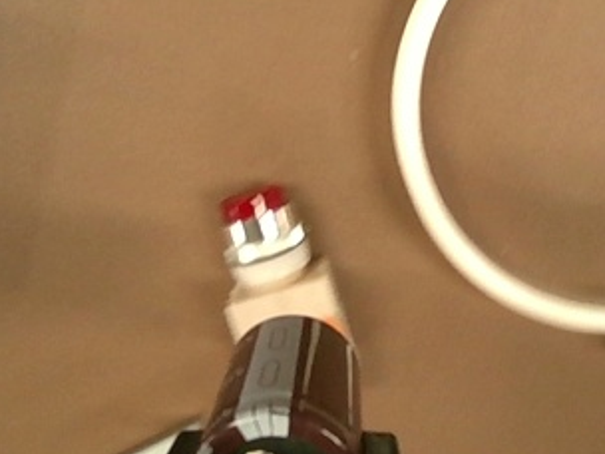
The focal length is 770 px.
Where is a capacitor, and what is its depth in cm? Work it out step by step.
Position in the image: (281, 415)
Opposite edges: (201, 439), (361, 439)
Apparent size = 361 - 201 = 160 px
Physical size: about 2.7 cm
Distance from the camera = focal length * physical size / apparent size = 770 * 2.7 / 160 = 13.0 cm
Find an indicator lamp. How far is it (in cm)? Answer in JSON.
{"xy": [263, 253], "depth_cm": 27.1}
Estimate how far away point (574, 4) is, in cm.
27.8
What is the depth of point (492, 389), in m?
0.31
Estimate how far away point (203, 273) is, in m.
0.30
